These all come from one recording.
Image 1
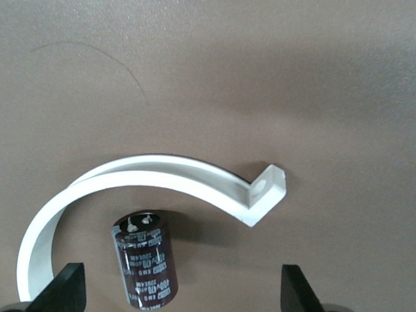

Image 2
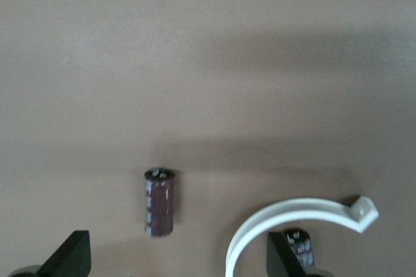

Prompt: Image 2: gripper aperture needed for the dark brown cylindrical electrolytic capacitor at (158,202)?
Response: Maybe 2.6 centimeters.

